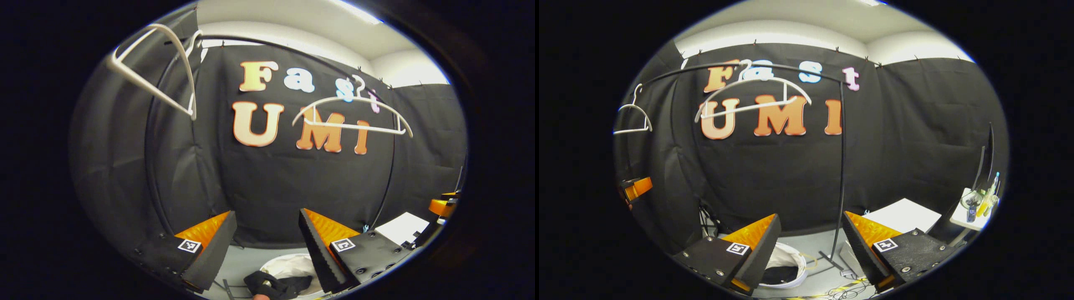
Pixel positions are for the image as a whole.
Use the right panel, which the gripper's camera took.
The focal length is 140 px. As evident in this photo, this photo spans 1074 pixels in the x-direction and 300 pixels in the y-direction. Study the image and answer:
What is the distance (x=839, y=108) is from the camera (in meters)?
1.063

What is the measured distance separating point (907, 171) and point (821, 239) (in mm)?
1182

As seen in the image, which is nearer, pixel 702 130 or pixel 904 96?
pixel 702 130

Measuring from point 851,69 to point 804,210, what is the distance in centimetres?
161.4

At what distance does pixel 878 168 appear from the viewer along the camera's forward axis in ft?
4.272

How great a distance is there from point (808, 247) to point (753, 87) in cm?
164.6

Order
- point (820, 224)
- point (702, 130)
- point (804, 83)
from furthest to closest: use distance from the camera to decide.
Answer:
1. point (820, 224)
2. point (804, 83)
3. point (702, 130)

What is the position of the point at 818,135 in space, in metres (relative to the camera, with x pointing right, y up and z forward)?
(0.087, 0.158, 1.048)

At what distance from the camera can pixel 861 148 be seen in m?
1.192

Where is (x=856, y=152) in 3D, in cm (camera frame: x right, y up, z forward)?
(46.0, 0.5, 118.5)

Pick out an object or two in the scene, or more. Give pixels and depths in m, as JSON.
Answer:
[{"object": "grey floor", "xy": [810, 241], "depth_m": 1.051}]

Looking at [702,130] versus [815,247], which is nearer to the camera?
[702,130]

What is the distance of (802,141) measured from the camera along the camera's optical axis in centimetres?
102.2

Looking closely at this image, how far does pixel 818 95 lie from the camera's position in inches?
39.02

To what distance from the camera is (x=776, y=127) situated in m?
0.954

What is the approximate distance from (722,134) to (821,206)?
110.6 cm

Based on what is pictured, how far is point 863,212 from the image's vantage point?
132.3cm

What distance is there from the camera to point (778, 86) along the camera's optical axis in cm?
89.2
